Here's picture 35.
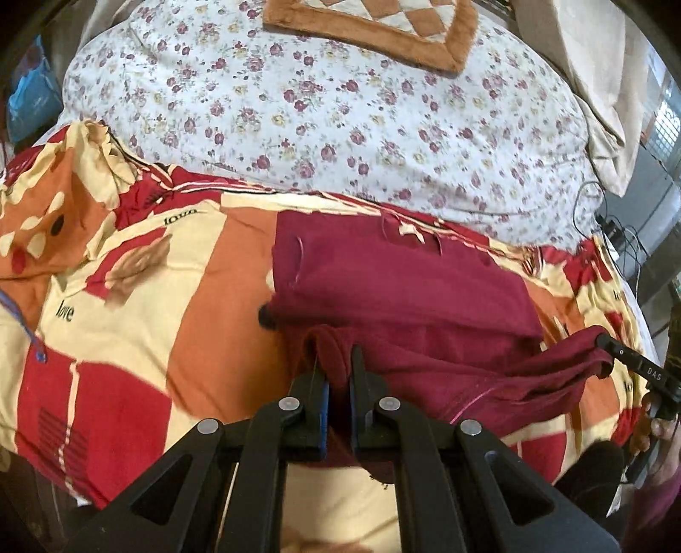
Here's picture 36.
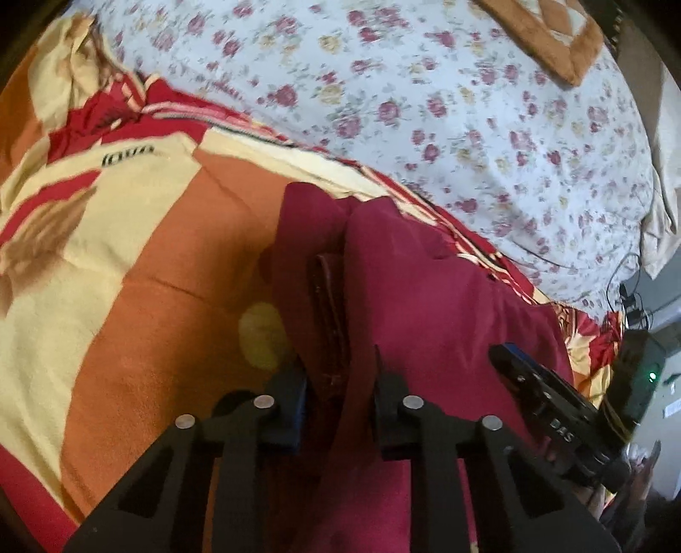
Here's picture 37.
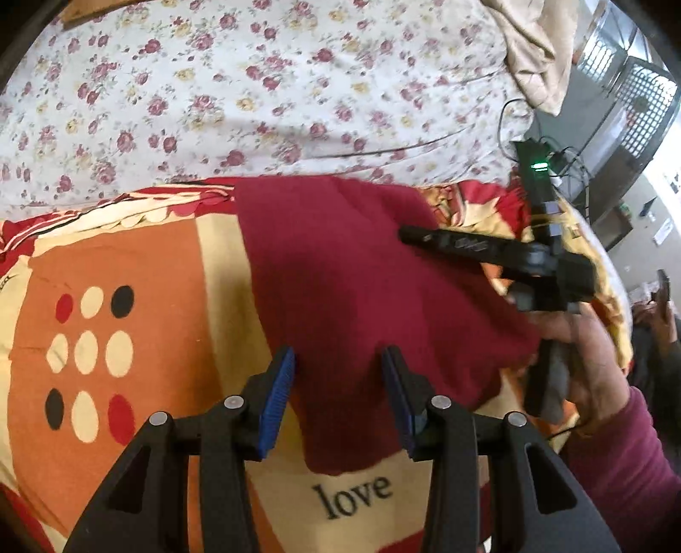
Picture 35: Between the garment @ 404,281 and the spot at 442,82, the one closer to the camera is the garment @ 404,281.
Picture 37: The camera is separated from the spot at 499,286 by 32.2 centimeters.
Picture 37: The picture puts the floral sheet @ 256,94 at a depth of 26.0 centimeters.
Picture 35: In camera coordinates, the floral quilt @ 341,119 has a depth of 39.3 centimeters.
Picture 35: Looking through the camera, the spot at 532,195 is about 48.8 centimeters away.
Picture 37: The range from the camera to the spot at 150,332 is 16.1 centimeters.
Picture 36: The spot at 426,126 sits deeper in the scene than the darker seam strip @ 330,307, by 13.1 centimeters.
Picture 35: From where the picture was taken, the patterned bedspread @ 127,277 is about 23.4 centimeters away.
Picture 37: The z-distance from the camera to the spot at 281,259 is 16.5 centimeters.
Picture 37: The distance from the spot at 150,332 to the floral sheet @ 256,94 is 30.3 centimeters.
